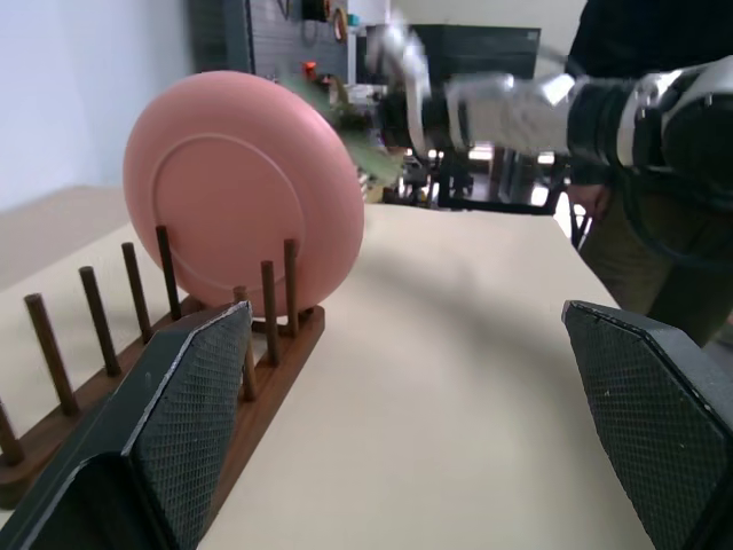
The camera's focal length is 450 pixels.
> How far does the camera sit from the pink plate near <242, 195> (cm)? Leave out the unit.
32
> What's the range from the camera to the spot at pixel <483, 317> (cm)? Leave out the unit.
41
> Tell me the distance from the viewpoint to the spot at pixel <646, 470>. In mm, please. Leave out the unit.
73
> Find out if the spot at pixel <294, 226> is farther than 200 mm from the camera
yes
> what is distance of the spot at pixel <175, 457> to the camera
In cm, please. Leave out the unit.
7
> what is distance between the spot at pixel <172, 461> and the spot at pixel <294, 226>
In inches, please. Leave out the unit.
10
